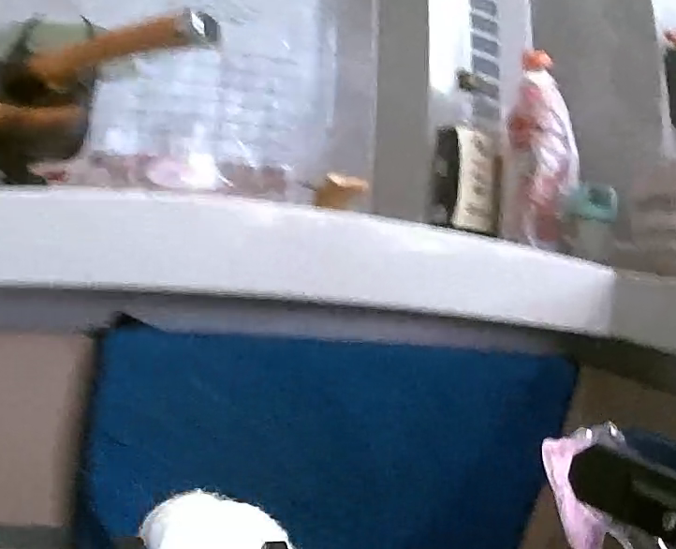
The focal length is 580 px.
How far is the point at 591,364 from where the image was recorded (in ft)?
1.54

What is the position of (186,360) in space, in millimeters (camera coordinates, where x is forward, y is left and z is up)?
(334, 91, -51)

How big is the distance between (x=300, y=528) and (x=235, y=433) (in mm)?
88

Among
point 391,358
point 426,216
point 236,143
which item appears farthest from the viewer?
point 236,143

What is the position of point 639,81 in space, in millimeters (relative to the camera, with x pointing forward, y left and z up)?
(690, -427, 284)

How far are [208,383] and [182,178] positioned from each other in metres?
0.61

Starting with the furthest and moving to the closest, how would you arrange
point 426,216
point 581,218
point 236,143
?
point 236,143 → point 426,216 → point 581,218

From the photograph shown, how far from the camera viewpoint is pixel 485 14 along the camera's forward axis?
86.0 cm

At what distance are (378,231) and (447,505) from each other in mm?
215

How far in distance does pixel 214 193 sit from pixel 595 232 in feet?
1.87

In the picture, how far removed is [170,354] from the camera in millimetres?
330

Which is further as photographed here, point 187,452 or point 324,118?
point 324,118

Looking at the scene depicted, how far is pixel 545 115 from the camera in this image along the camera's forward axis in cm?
68.0

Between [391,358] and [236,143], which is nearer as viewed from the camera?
[391,358]

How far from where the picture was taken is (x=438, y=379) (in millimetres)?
403

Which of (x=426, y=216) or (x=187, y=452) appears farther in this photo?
(x=426, y=216)

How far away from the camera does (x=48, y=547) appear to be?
1.029 feet

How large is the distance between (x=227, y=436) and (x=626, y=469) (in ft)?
0.85

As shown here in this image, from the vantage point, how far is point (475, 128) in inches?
29.91

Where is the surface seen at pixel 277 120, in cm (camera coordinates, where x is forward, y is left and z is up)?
(94.4, 9.0, 26.0)

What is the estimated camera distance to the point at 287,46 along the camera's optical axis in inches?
37.13

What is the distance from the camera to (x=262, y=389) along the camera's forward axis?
0.35 meters

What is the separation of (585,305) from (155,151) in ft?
2.25
